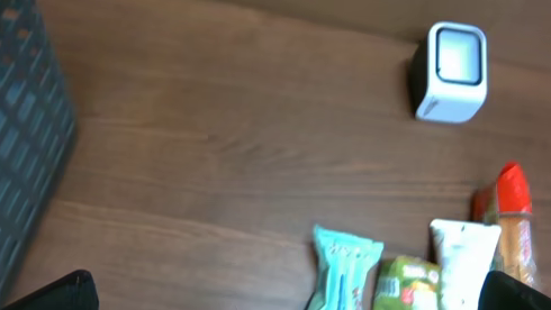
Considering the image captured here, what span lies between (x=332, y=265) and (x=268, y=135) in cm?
19.7

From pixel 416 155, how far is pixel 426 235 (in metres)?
0.118

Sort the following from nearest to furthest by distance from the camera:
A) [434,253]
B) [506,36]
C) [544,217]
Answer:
1. [434,253]
2. [544,217]
3. [506,36]

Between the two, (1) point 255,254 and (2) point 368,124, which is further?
(2) point 368,124

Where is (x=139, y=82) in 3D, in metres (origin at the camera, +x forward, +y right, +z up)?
(0.517, -0.190, 0.102)

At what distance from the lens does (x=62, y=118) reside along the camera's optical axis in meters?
0.390

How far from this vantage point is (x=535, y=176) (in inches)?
21.08

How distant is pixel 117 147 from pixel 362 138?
33.0 centimetres

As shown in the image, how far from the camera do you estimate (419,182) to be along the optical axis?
0.503 meters

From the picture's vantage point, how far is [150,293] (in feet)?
1.278

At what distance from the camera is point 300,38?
1.974 feet

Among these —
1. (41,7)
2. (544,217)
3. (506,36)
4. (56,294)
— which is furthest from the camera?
(506,36)

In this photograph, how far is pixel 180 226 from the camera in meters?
0.428

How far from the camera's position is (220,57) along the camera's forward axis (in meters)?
0.558

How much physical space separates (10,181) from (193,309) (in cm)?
21.3

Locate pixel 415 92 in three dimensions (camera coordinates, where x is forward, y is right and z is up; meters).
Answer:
(0.559, 0.215, 0.096)

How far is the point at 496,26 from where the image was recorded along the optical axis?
1.949 ft

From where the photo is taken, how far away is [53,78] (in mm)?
354

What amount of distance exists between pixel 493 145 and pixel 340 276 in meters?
0.342

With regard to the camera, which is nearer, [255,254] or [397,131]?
[255,254]

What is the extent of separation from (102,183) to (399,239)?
372mm

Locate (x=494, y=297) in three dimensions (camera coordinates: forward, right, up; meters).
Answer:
(0.088, 0.054, -0.035)
